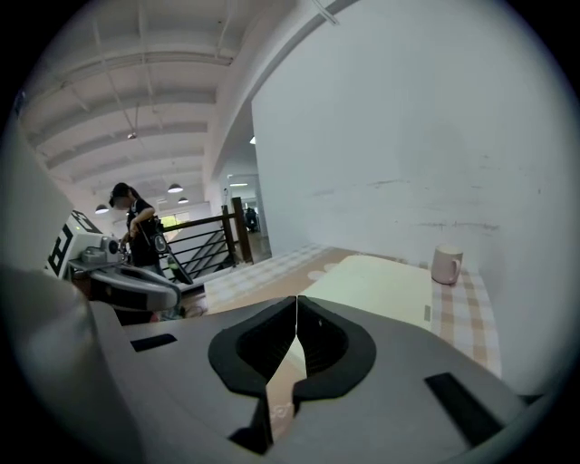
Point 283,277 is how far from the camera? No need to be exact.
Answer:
0.5 meters
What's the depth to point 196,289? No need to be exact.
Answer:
2.2 meters
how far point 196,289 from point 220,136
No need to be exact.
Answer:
2.8 meters
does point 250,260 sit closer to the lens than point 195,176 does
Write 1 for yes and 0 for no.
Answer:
1
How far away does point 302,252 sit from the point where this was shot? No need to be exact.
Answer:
0.7 meters
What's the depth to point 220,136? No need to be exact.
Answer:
1.9 meters
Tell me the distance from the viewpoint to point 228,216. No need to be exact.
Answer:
2.1 meters
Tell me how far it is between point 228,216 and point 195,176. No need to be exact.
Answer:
4.3 meters
